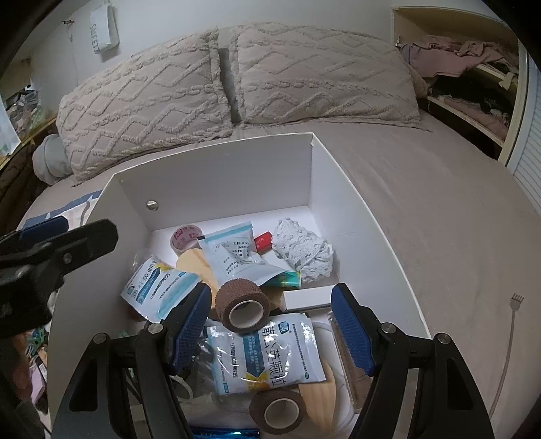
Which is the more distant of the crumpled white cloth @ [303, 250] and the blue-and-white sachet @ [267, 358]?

The crumpled white cloth

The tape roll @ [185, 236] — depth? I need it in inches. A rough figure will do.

10in

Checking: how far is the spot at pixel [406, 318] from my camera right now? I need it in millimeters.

90mm

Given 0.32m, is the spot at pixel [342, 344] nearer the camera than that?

Yep

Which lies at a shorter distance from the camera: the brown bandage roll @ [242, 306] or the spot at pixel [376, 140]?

The brown bandage roll @ [242, 306]

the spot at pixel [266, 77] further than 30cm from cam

Yep

